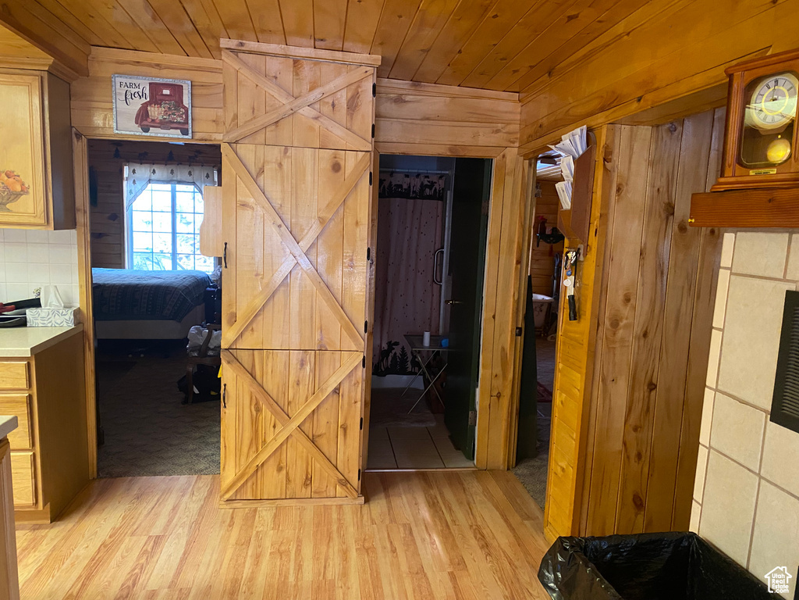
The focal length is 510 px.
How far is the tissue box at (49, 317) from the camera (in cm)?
282.0
